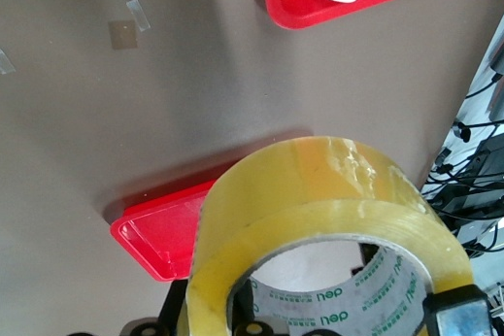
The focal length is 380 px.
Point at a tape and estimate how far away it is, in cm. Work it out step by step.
Location: (300, 192)
Edges: (195, 253), (466, 256)
Apparent span = sqrt((466 - 195)**2 + (256 - 253)**2) = 271 px
Actual span ~ 9.9 cm
Distance = focal length * actual span / apparent span = 380 * 9.9 / 271 = 13.9 cm
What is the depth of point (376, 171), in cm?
14.3
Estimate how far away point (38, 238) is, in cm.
54.1
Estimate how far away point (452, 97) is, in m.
0.577
